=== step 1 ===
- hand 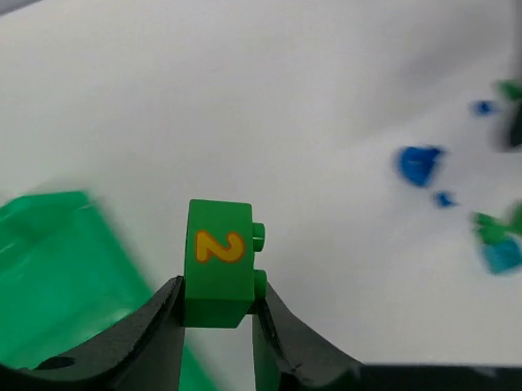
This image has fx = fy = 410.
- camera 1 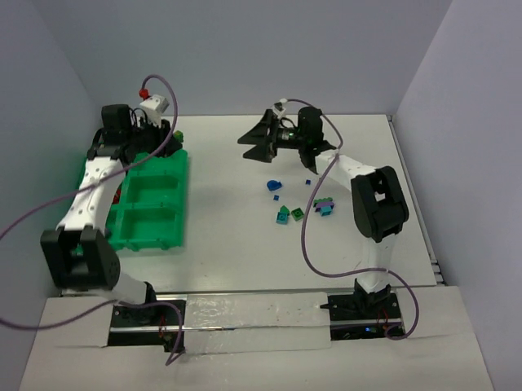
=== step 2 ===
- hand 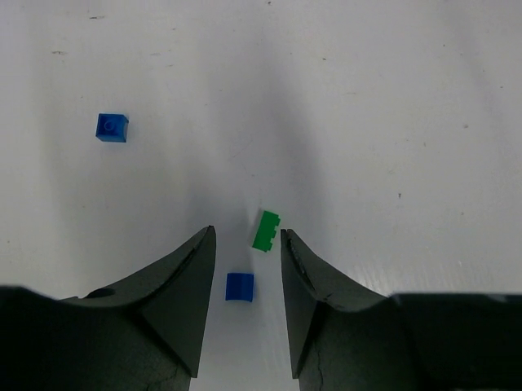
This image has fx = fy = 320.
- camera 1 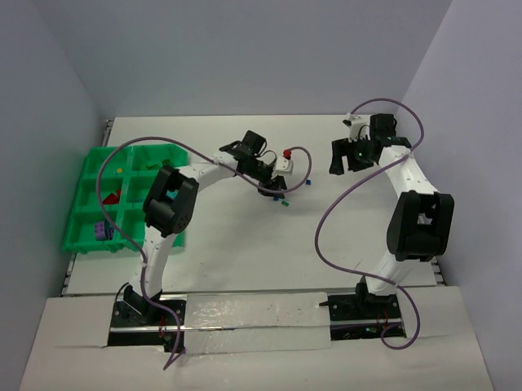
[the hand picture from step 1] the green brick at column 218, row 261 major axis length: 4 cm
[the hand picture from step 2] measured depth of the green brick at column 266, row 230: 19 cm
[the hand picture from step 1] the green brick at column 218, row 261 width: 2 cm
